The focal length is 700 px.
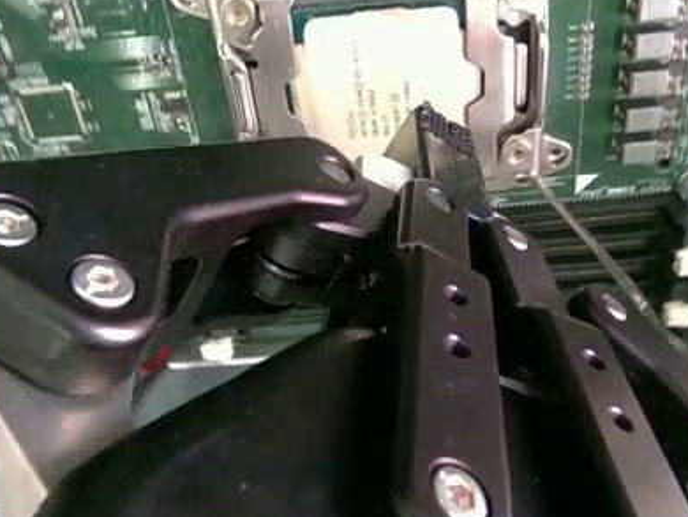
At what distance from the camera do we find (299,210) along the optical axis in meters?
0.105

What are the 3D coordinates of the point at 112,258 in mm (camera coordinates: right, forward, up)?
(-25, 77, 0)

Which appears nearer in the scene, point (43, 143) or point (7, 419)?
point (7, 419)

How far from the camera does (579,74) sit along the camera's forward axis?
18.0 centimetres

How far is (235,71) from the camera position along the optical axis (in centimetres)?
17.6

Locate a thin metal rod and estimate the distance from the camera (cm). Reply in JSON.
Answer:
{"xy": [602, 253], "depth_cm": 20.9}

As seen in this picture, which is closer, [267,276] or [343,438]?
[343,438]

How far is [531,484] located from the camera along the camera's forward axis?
80mm

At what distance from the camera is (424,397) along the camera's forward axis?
0.074 meters

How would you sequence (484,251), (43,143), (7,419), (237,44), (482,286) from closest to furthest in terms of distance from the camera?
1. (7,419)
2. (482,286)
3. (484,251)
4. (237,44)
5. (43,143)

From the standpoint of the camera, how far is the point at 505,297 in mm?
110

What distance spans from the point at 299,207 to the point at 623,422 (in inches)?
2.09

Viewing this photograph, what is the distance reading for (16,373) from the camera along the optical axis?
0.239 feet

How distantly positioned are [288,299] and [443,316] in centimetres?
3.2

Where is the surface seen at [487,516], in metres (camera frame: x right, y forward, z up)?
(0.013, 0.065, -0.023)

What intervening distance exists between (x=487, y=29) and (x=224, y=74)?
0.222ft

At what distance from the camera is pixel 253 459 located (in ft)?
0.223

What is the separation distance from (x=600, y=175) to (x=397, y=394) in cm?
14.7
